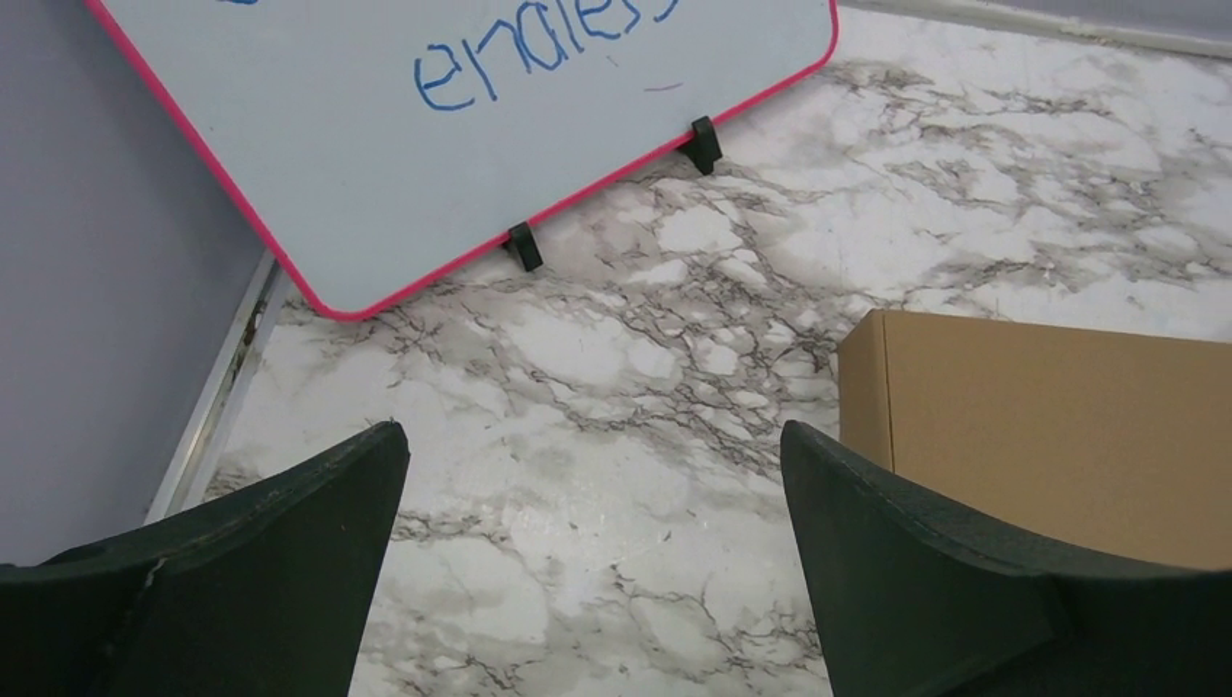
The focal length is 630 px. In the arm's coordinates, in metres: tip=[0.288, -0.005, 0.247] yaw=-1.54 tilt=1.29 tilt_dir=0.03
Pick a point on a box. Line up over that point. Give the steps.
Box: at (1058, 424)
Where the gripper would land: (592, 552)
Gap right in the image ≈ 0.248 m
Gap up in the image ≈ 0.057 m
Image right, in the arm's axes = (cos(yaw), sin(yaw)) = (cos(-1.54), sin(-1.54)) = (0.031, -1.000)
Image up, in the arm's axes = (-sin(yaw), cos(yaw)) = (1.000, 0.031)
Move = gap right × image right + gap up × image up = 0.248 × (0.031, -1.000) + 0.057 × (1.000, 0.031) = (0.065, -0.246) m
New position = tip + move = (0.288, -0.005) + (0.065, -0.246) = (0.353, -0.251) m
Distance to move = √(0.065² + (-0.246)²) = 0.254 m
Lined up before the move (within 0.02 m)? 0.254 ≥ 0.02, so no
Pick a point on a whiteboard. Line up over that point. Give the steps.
Whiteboard: at (400, 124)
Where the gripper would land: (592, 552)
Gap right in the image ≈ -0.114 m
Gap up in the image ≈ 0.224 m
Image right, in the arm's axes = (cos(yaw), sin(yaw)) = (cos(-1.54), sin(-1.54)) = (0.031, -1.000)
Image up, in the arm's axes = (-sin(yaw), cos(yaw)) = (1.000, 0.031)
Move = gap right × image right + gap up × image up = -0.114 × (0.031, -1.000) + 0.224 × (1.000, 0.031) = (0.220, 0.121) m
New position = tip + move = (0.288, -0.005) + (0.220, 0.121) = (0.508, 0.116) m
Distance to move = √(0.220² + 0.121²) = 0.251 m
Lined up before the move (within 0.02 m)? 0.251 ≥ 0.02, so no
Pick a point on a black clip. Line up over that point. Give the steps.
Black clip: at (703, 151)
Where the gripper would land: (592, 552)
Gap right in the image ≈ 0.074 m
Gap up in the image ≈ 0.269 m
Image right, in the arm's axes = (cos(yaw), sin(yaw)) = (cos(-1.54), sin(-1.54)) = (0.031, -1.000)
Image up, in the arm's axes = (-sin(yaw), cos(yaw)) = (1.000, 0.031)
Move = gap right × image right + gap up × image up = 0.074 × (0.031, -1.000) + 0.269 × (1.000, 0.031) = (0.271, -0.066) m
New position = tip + move = (0.288, -0.005) + (0.271, -0.066) = (0.559, -0.071) m
Distance to move = √(0.271² + (-0.066)²) = 0.279 m
Lined up before the move (within 0.02 m)? 0.279 ≥ 0.02, so no
